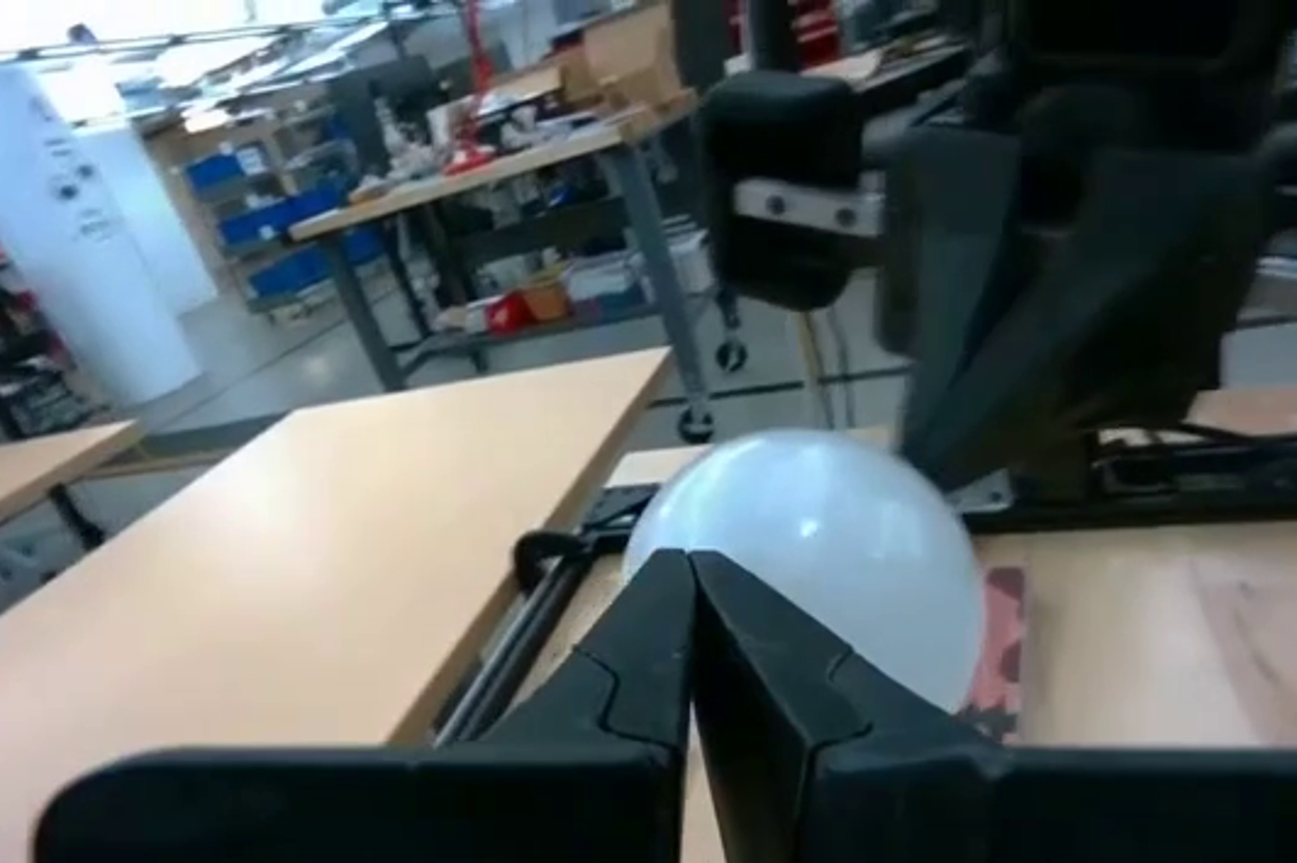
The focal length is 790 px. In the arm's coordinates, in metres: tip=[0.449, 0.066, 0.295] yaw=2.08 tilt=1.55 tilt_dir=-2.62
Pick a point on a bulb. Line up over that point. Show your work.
Bulb: at (820, 549)
Going straight down, the gripper lands: below the picture
Offset right in the picture ~ 0.021 m
Offset up in the picture ~ 0.021 m
Picture right, in the arm's axes = (cos(yaw), sin(yaw)) = (cos(2.08), sin(2.08)) = (-0.487, 0.873)
Picture up, in the arm's axes = (-sin(yaw), cos(yaw)) = (-0.873, -0.487)
Move = offset right * picture right + offset up * picture up = 0.021 * (-0.487, 0.873) + 0.021 * (-0.873, -0.487) = (-0.029, 0.008) m
Goal = tip + move = (0.449, 0.066) + (-0.029, 0.008) = (0.420, 0.074) m
Distance to move = sqrt((-0.029)**2 + 0.008**2) = 0.030 m
Already lined up (within 0.02 m)? 0.030 >= 0.02, so no
